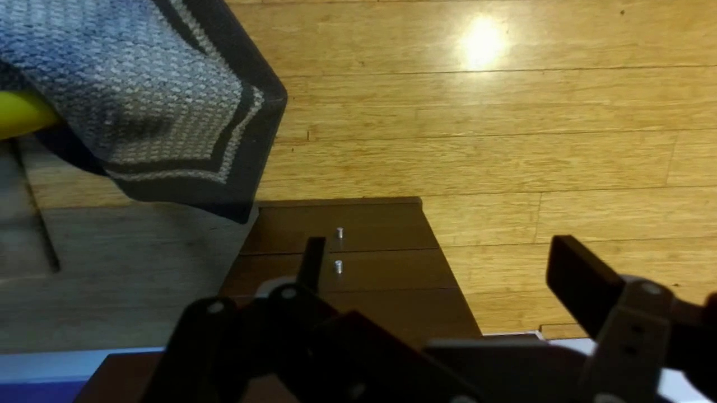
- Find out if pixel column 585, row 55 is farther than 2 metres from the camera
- No
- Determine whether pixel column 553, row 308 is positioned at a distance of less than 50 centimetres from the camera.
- No
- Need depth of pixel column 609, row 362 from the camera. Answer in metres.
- 0.079 metres, roughly.
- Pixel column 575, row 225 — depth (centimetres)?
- 99.9 centimetres.
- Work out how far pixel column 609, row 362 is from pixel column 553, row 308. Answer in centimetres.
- Estimated: 113.3 centimetres.
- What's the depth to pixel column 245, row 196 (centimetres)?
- Approximately 94.9 centimetres.
